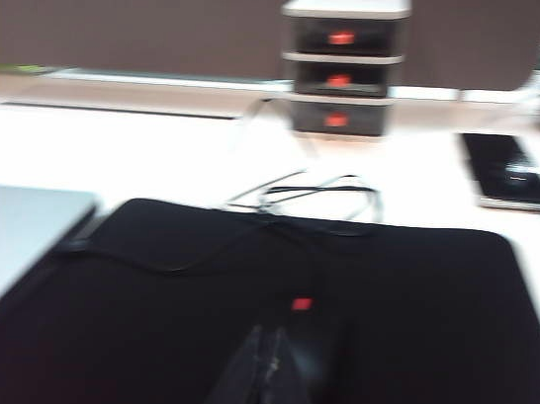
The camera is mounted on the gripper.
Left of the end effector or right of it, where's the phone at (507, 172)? right
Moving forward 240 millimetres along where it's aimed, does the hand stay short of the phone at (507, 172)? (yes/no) Yes.
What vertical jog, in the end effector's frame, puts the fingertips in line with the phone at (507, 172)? 164 millimetres down.
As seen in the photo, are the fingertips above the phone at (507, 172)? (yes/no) No.
